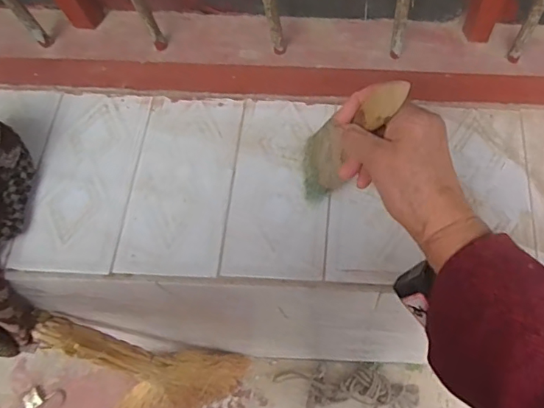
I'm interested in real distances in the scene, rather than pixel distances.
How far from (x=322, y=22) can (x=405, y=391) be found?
1.077 m

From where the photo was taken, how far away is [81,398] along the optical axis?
1.439 metres

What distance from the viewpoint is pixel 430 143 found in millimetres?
327

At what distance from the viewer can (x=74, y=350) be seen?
0.757 m

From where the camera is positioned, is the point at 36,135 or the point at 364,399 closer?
the point at 36,135

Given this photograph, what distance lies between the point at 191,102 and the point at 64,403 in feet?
3.840

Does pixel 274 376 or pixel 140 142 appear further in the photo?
pixel 274 376

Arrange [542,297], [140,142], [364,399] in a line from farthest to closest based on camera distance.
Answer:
[364,399]
[140,142]
[542,297]

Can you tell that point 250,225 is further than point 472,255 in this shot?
Yes

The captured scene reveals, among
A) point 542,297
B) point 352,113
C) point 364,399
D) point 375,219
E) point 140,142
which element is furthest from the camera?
point 364,399

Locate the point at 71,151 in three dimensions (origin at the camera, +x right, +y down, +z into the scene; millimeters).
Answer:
(-200, -57, 541)

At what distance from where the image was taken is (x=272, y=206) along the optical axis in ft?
1.618

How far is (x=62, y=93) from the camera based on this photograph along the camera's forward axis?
56.3cm

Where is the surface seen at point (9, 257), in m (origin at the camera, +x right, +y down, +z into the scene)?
(-0.235, 0.044, 0.510)

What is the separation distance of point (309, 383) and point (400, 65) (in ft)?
3.487

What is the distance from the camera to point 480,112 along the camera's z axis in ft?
1.622

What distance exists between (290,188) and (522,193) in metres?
0.228

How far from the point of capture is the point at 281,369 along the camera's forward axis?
1.372 meters

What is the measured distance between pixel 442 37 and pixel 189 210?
0.999 feet

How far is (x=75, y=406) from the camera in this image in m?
1.437

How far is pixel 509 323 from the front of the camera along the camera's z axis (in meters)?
0.283

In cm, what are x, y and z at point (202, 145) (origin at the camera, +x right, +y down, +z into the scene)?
(-6.8, -6.1, 51.8)

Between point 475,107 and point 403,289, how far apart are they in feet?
0.775
